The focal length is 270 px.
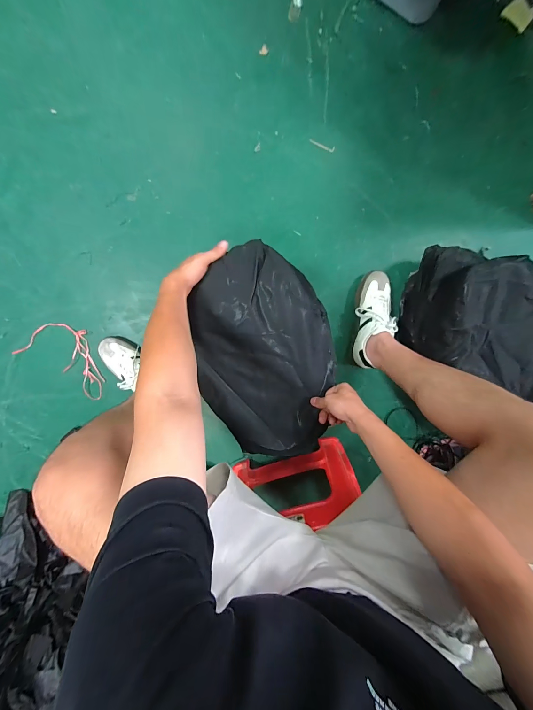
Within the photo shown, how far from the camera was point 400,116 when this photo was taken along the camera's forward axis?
74.4 centimetres

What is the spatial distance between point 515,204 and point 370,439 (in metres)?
0.875

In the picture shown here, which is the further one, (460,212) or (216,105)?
(460,212)

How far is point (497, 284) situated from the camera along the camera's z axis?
58.9cm

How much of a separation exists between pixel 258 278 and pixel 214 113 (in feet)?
1.763

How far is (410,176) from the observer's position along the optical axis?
781 mm

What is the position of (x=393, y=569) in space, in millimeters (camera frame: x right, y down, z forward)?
(188, 319, 408)

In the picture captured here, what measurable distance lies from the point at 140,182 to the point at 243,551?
0.888m

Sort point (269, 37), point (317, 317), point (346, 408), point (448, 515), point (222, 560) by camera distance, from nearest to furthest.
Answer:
point (448, 515), point (222, 560), point (346, 408), point (317, 317), point (269, 37)

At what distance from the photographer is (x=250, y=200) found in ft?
2.506

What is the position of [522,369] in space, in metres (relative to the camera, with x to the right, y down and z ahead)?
(0.647, 0.036, 0.692)

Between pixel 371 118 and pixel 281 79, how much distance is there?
0.853 feet

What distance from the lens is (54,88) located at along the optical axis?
716mm

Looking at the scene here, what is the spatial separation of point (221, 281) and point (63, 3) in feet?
2.873

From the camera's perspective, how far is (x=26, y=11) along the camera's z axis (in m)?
0.697

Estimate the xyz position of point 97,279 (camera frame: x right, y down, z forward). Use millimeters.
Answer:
(-482, -215, 780)

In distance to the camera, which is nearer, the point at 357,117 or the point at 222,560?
the point at 222,560

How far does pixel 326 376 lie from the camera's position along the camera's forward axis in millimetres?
580

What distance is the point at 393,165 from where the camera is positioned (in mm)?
762

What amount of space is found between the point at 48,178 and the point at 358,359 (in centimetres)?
97.1

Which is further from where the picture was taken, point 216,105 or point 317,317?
point 216,105

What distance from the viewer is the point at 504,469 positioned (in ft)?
1.266

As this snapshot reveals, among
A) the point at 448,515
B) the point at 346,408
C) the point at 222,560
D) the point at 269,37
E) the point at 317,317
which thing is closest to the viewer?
the point at 448,515
